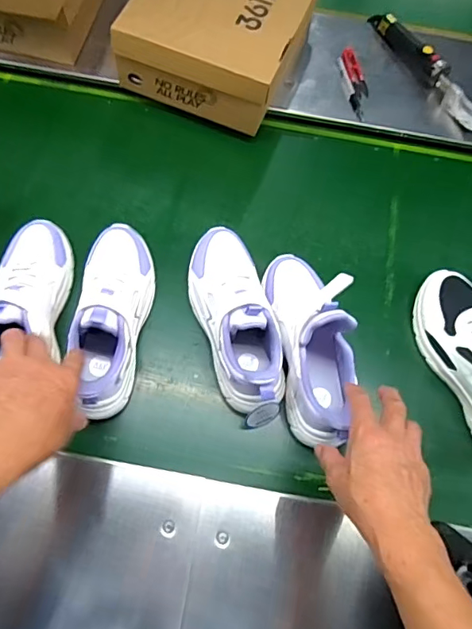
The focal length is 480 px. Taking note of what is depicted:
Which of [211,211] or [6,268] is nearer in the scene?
[6,268]

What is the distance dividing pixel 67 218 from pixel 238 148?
0.29m

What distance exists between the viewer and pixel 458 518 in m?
0.63

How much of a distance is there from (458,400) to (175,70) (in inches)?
23.69

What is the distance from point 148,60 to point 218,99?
0.376 feet

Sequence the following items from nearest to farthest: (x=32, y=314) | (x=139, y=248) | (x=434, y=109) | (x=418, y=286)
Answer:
(x=32, y=314), (x=139, y=248), (x=418, y=286), (x=434, y=109)

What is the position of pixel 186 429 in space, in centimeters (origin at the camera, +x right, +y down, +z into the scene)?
(-6.4, 14.5, 61.5)

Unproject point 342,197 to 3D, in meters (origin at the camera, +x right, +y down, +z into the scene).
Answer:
(0.167, -0.185, 0.748)

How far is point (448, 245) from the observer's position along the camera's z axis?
2.398ft

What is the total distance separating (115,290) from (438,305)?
1.396 ft

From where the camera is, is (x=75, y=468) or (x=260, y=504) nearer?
(x=260, y=504)

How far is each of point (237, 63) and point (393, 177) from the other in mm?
311

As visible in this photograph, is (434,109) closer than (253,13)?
No

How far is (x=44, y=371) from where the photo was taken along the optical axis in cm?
41.2

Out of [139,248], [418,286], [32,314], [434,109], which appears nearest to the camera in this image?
[32,314]

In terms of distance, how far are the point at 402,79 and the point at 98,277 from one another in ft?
2.06

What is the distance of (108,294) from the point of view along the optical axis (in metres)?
0.57

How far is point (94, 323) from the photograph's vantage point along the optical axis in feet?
1.69

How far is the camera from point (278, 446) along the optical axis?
24.40 inches

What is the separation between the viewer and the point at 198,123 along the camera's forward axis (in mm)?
770

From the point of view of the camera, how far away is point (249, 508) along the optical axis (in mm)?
565

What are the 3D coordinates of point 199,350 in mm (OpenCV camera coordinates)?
(-50, 48, 654)

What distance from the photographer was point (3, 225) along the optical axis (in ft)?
2.17
